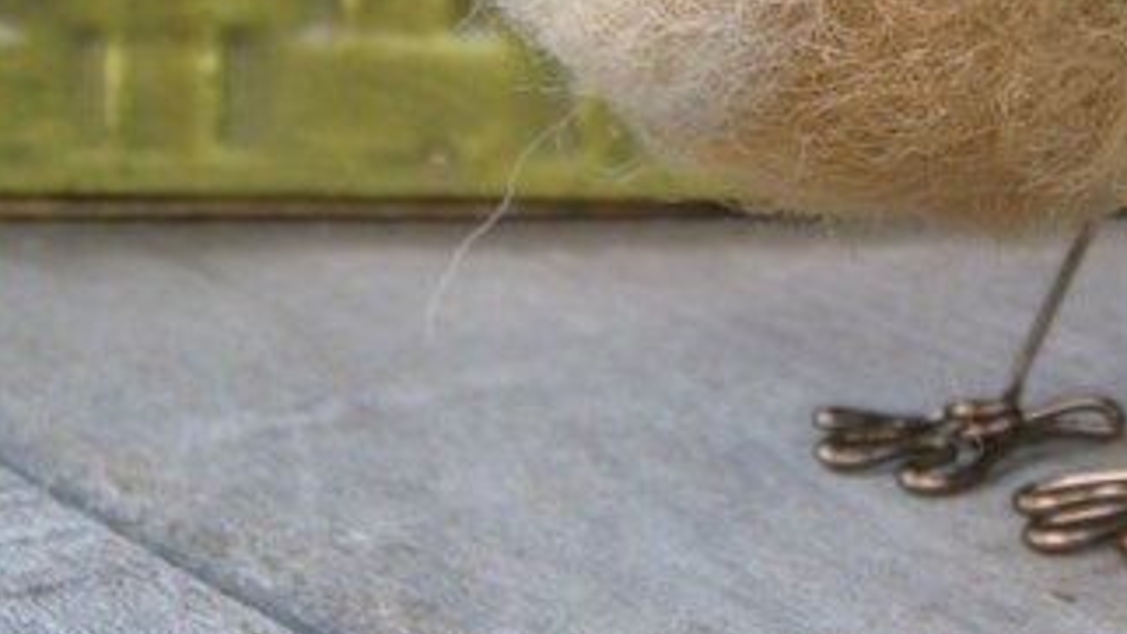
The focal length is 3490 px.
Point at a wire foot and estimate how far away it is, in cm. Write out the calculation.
Position in the image: (960, 439)
Edge pixels: (813, 453), (1125, 418)
Size in pixels = √((1125 − 813)² + (453 − 418)²) = 314 px
True size ≈ 2.3 cm
Depth = focal length × true size / size in pixels = 3490 × 2.3 / 314 = 25.6 cm
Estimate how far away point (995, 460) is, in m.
0.262
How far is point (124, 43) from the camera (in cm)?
32.1
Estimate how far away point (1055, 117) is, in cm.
22.8
